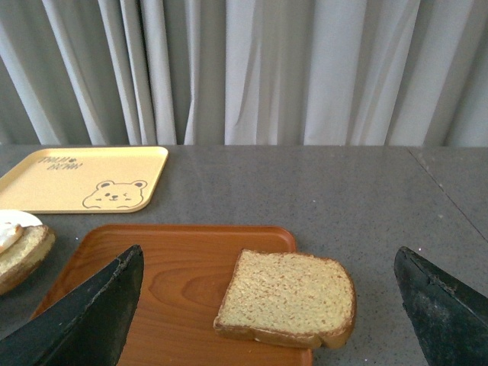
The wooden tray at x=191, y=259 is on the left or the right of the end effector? Left, that's it.
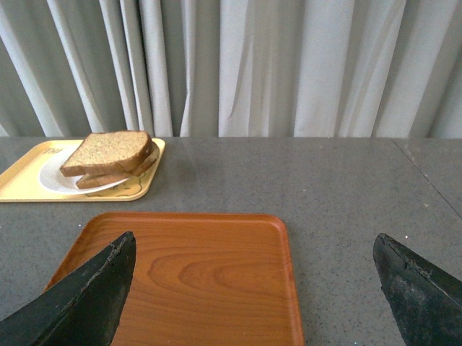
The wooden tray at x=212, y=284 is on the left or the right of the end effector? Left, that's it.
